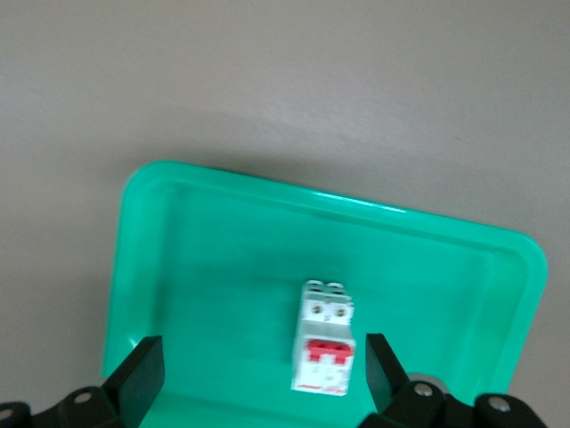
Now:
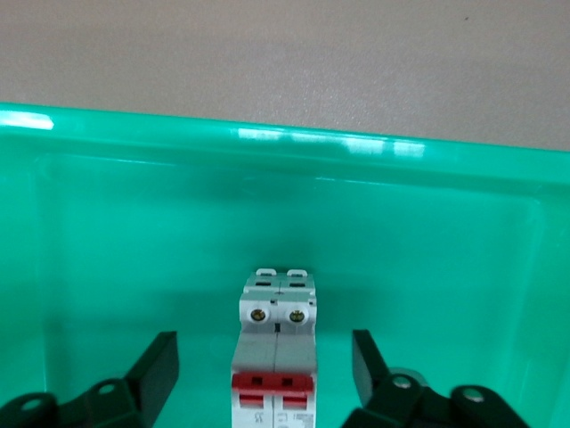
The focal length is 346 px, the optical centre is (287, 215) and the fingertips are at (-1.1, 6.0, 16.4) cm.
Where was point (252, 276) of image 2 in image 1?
[307, 284]
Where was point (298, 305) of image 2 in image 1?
[342, 305]
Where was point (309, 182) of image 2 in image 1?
[351, 228]
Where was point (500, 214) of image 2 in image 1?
[468, 260]
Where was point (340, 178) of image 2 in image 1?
[370, 227]
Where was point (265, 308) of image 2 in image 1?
[322, 305]
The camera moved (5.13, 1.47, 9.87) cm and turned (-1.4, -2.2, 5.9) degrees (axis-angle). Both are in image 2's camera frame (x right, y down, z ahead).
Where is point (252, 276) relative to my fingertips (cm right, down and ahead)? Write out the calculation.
In image 1: (307, 284)
Lens distortion: small
Without the rotation = (307, 284) rotated by (1.4, 2.2, -5.9) degrees = (327, 272)
Shift in x = 327 - 252 = 75 px
Pixels from centre = 327 - 287 = 40 px
Depth = (focal length * move right - pixels from centre * move ahead) / shift = (346 * 5.13 - 40 * 9.87) / 75 = (1774.98 - 394.8) / 75 = 1380.18 / 75 = 18.4 cm
Right of the camera = (x - centre x) * depth / focal length = (252 - 287) * 18.4 / 346 = -1.9 cm
Down from the camera = (y - centre y) * depth / focal length = (276 - 215) * 18.4 / 346 = 3.2 cm
Offset = (right, down, depth) - fingertips = (-1.9, 3.2, 18.4) - (-1.1, 6.0, 16.4) = (-0.8, -2.8, 2.0) cm
Between the fingers? no
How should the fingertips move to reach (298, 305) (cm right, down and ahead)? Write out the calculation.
In image 1: (342, 305)
Lens distortion: small
Without the rotation = (342, 305) rotated by (1.4, 2.2, -5.9) degrees = (364, 290)
Shift in x = 364 - 298 = 66 px
Pixels from centre = 364 - 287 = 77 px
Depth = (focal length * move right - pixels from centre * move ahead) / shift = (346 * 5.13 - 77 * 9.87) / 66 = (1774.98 - 759.99) / 66 = 1014.99 / 66 = 15.4 cm
Right of the camera = (x - centre x) * depth / focal length = (298 - 287) * 15.4 / 346 = 0.5 cm
Down from the camera = (y - centre y) * depth / focal length = (305 - 215) * 15.4 / 346 = 4.0 cm
Offset = (right, down, depth) - fingertips = (0.5, 4.0, 15.4) - (-1.1, 6.0, 16.4) = (1.6, -2.0, -1.0) cm
Between the fingers? no
